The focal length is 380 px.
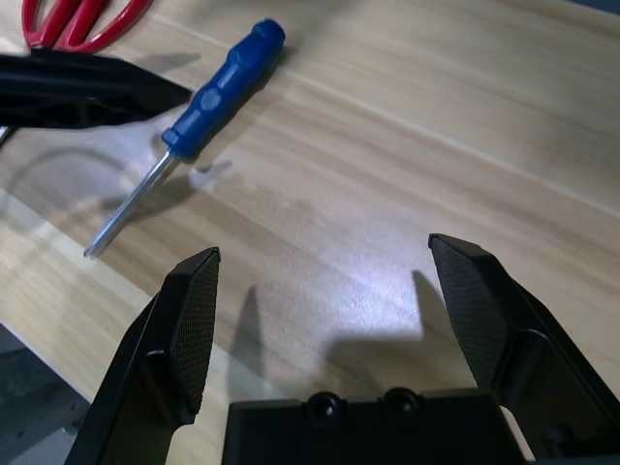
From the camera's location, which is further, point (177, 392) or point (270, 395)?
point (270, 395)

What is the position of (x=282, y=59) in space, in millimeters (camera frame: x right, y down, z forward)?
(-14, -104, 227)

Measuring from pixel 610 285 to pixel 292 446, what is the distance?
183 millimetres

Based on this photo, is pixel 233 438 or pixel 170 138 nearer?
pixel 233 438

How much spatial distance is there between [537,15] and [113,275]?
0.274 m

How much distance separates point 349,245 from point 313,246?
1.8 cm

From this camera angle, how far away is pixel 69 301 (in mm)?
199

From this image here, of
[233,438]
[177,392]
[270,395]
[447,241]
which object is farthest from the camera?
[270,395]

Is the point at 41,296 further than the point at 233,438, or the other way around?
the point at 41,296

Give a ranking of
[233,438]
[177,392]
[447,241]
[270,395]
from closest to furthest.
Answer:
[233,438] < [177,392] < [447,241] < [270,395]

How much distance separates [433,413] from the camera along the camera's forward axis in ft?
0.203

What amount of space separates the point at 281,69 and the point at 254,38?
0.026 m

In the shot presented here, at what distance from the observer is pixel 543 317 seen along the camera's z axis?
0.081 metres

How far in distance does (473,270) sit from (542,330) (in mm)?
25

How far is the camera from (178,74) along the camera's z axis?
23.3 centimetres

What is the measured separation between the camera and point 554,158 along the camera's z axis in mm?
191

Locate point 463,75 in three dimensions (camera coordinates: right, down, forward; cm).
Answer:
(8.8, -8.7, 20.9)

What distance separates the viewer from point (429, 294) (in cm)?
17.8

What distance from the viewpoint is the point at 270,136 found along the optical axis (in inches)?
8.43

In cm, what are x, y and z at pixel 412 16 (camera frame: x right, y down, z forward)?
(6.3, -12.7, 22.2)

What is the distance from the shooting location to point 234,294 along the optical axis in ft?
0.628

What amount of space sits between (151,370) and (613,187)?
0.709 ft

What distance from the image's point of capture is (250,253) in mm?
197
